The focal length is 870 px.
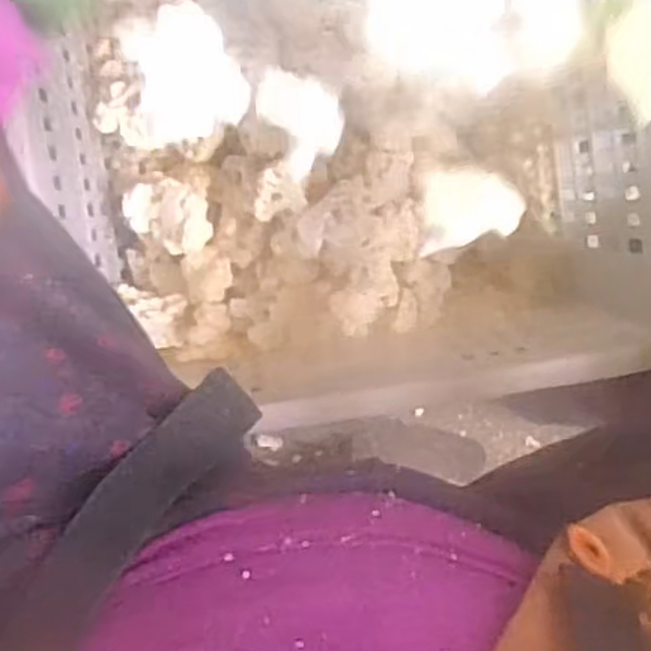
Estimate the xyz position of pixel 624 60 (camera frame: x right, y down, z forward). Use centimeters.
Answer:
(10.0, -8.8, 28.2)

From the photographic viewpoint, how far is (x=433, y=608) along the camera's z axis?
0.295 m

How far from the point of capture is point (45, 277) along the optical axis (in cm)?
34.0

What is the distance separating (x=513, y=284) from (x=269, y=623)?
0.381m

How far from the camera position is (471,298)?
617 millimetres

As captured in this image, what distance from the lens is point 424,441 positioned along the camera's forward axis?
2.422ft

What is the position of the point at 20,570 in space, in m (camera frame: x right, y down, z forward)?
(-0.109, 0.087, 0.321)

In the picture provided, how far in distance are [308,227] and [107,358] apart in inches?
8.47

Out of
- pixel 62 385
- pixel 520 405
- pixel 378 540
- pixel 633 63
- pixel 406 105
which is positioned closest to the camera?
pixel 633 63

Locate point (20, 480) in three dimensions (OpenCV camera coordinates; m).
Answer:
(-0.115, 0.058, 0.338)

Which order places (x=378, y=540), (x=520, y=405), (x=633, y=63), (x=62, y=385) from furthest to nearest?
(x=520, y=405) → (x=62, y=385) → (x=378, y=540) → (x=633, y=63)

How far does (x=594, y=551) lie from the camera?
1.087 ft

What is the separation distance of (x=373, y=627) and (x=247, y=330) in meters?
0.327

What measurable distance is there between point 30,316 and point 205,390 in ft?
0.299

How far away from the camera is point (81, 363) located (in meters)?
0.354

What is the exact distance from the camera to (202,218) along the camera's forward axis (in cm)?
57.5

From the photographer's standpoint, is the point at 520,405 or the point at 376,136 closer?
the point at 376,136

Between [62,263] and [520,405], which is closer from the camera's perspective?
[62,263]

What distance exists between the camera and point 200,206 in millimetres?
573

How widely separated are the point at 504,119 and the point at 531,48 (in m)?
0.320

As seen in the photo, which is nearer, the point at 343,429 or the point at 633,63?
the point at 633,63

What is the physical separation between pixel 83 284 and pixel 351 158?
26.8 cm

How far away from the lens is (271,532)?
32.2 centimetres
